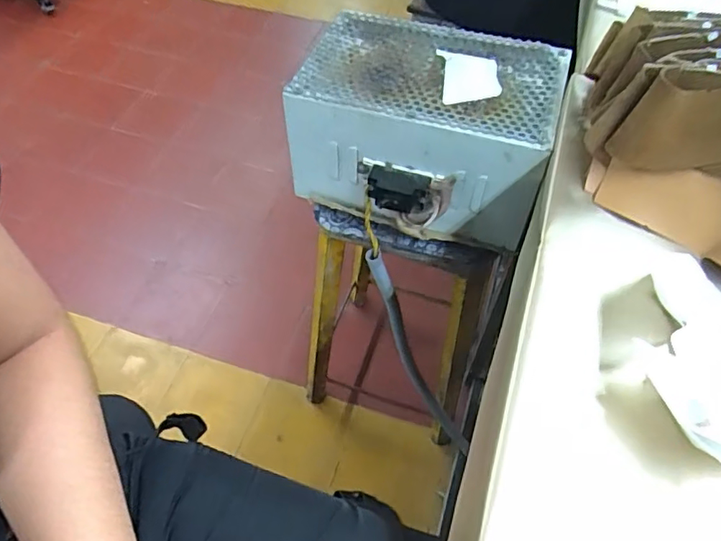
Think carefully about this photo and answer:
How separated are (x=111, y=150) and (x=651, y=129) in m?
1.59

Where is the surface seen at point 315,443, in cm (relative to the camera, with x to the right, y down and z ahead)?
(-9.1, 35.3, 109.8)

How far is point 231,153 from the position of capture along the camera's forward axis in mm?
1590

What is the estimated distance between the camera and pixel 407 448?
42.93 inches

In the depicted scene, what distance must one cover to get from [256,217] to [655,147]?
1.15 metres

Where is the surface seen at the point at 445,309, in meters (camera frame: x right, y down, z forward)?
(0.187, 0.087, 1.188)

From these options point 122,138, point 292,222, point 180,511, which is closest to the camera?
point 180,511

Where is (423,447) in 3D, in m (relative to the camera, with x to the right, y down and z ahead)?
(0.128, 0.358, 1.090)

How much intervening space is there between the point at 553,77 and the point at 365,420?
30.19 inches

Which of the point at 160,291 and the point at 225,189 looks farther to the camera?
the point at 225,189

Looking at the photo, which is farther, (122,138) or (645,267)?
(122,138)

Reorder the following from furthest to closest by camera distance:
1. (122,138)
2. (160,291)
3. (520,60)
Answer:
(122,138) → (160,291) → (520,60)

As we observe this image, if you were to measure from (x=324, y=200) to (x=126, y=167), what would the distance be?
1.14 metres

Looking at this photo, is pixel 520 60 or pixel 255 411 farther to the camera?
pixel 255 411

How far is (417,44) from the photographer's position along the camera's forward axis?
2.234 feet

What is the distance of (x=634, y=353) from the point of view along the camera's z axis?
0.41m

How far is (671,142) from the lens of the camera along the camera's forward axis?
0.46m

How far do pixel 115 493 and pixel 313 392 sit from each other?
0.79 metres

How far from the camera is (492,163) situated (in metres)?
0.58

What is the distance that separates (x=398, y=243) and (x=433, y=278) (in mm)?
471

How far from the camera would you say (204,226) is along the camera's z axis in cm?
144.2

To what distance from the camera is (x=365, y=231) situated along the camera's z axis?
0.69m

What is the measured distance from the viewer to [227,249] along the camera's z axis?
4.594 feet
